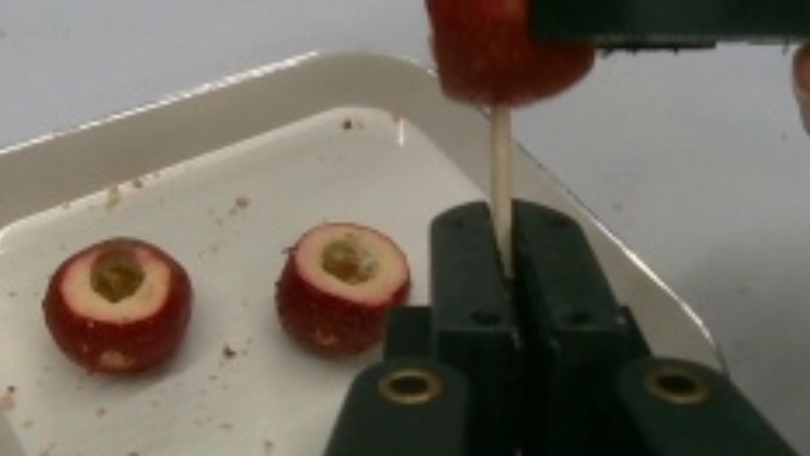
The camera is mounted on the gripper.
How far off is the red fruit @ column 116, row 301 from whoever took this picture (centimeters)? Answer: 15.6 cm, roughly.
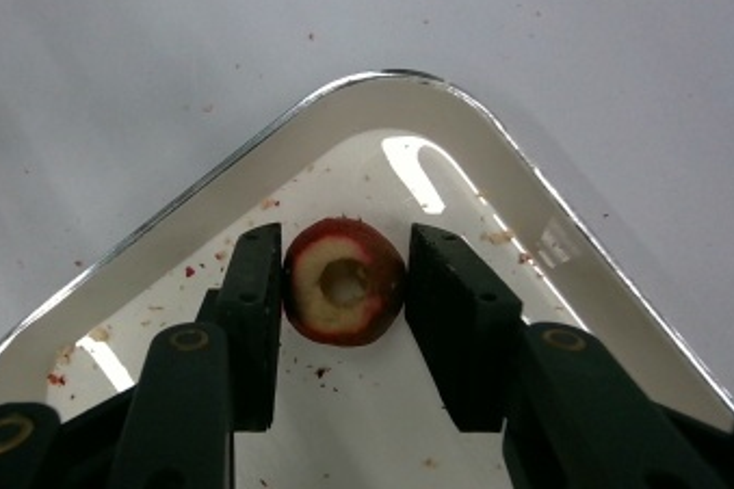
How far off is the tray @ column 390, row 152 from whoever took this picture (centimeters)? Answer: 12.0 cm, roughly.
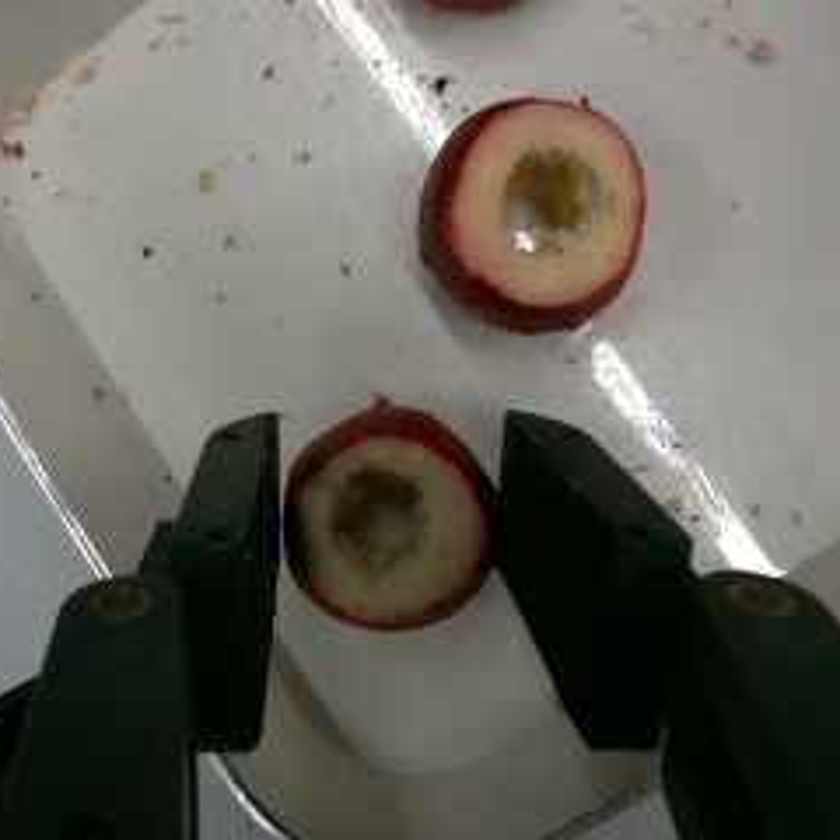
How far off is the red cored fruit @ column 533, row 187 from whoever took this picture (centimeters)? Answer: 10.1 cm, roughly.
